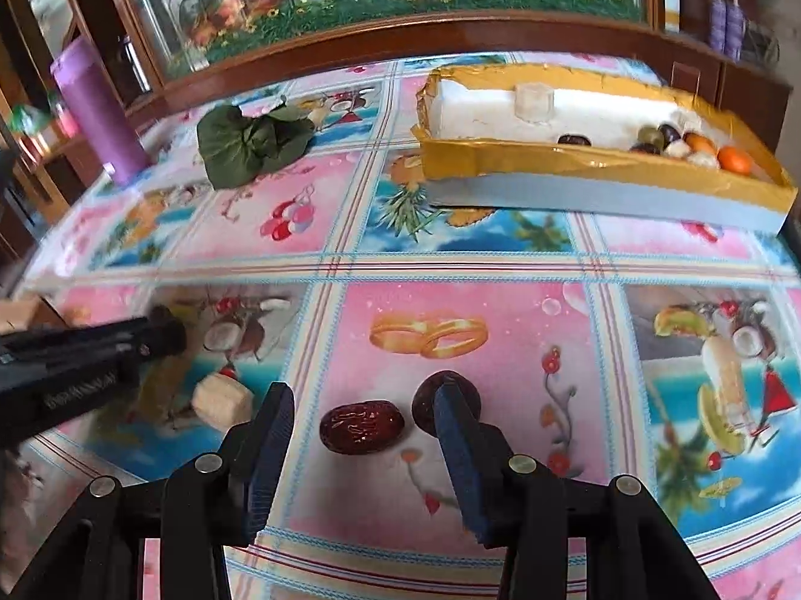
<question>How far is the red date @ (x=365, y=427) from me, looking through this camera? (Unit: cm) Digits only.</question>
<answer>13.6</answer>
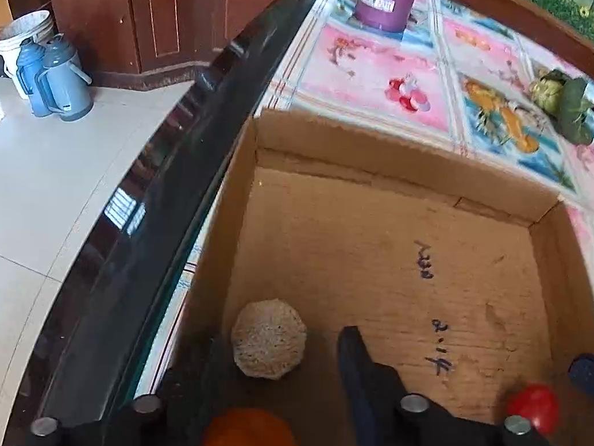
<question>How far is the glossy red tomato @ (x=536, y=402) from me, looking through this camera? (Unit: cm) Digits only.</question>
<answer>12.1</answer>
